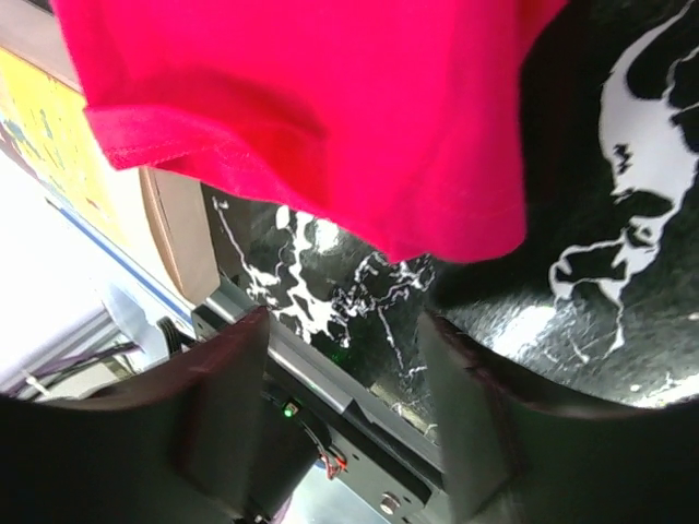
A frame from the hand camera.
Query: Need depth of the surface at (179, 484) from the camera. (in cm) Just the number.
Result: 7.9
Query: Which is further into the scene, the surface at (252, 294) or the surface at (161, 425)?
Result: surface at (252, 294)
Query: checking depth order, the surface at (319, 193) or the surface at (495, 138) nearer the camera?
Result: surface at (495, 138)
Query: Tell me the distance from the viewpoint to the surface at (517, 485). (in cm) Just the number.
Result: 6.9
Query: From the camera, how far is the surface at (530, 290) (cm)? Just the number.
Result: 12.3
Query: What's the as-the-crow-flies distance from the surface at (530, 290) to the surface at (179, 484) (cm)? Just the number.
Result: 10.0
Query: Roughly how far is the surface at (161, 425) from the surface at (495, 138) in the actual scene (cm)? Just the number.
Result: 8.1
